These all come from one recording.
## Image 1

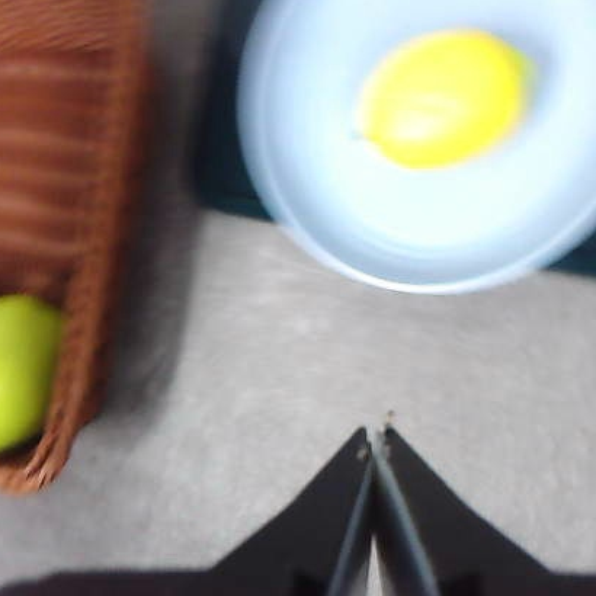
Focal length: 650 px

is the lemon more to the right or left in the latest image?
right

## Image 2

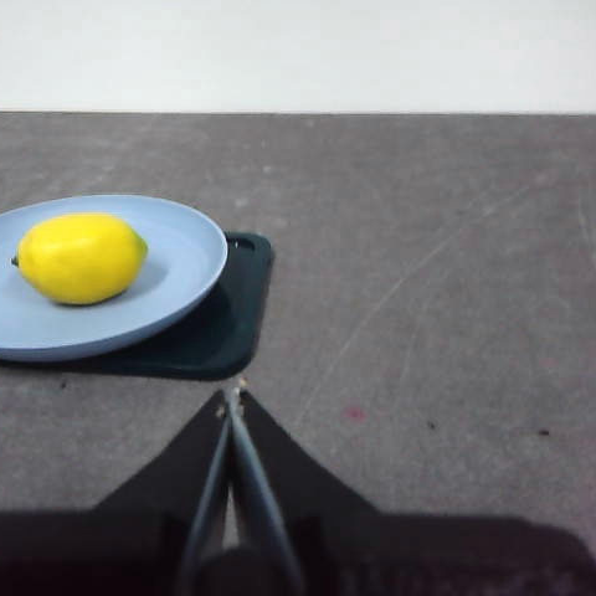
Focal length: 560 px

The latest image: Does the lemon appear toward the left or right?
left

